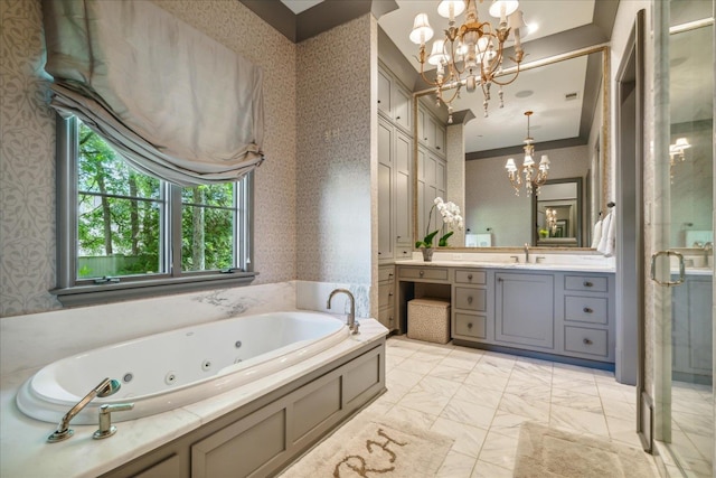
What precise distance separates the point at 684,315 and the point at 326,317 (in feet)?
6.28

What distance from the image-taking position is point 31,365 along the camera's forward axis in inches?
60.4

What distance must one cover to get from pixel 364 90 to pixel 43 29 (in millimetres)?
1981

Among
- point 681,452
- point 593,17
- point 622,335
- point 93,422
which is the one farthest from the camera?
point 593,17

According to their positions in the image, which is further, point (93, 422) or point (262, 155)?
point (262, 155)

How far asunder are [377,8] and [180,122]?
188cm

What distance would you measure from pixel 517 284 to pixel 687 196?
1727mm

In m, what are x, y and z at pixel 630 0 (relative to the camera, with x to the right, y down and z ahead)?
(1.75, -1.53, 2.12)

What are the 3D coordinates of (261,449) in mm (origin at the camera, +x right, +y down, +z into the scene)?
(-399, 867, 1359)

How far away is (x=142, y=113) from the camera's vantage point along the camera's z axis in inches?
72.7

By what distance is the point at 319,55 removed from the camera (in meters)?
2.99

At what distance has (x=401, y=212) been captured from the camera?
3.61 meters

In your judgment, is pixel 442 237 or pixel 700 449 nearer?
pixel 700 449

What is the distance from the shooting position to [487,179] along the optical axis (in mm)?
3518

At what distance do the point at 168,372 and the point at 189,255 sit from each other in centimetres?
77

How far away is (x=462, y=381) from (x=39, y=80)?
10.0 feet

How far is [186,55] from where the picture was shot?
2.11 m

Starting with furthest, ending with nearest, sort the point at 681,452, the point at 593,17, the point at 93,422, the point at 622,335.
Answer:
the point at 593,17, the point at 622,335, the point at 681,452, the point at 93,422

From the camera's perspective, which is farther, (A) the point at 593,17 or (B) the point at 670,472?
(A) the point at 593,17

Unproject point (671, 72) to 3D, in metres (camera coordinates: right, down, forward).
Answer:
(1.36, -0.72, 1.42)

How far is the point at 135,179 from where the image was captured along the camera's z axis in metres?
2.01

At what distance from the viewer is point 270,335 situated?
2443mm

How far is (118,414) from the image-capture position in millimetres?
1060
